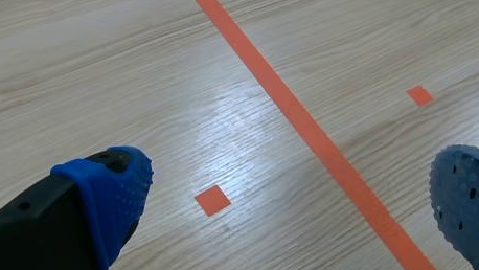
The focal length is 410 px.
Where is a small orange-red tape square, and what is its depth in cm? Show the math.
Location: (211, 198)
Opposite edges: (201, 208), (223, 193)
Apparent span = √((223 − 201)² + (208 − 193)²) = 27 px
Real span ≈ 2.0 cm
Depth = focal length × real span ÷ apparent span = 410 × 2.0 ÷ 27 = 30.4 cm
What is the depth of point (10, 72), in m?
0.357
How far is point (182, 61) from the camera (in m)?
0.380
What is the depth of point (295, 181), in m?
0.321
